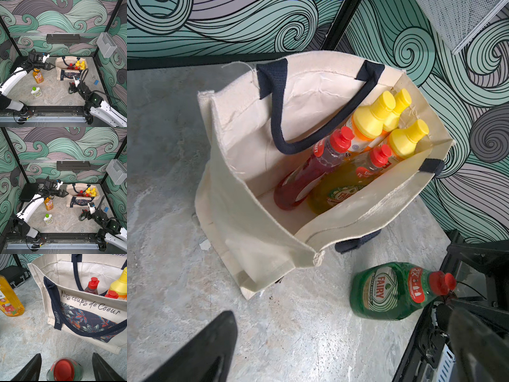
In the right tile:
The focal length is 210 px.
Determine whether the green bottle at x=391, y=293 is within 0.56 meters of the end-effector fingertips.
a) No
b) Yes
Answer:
b) Yes
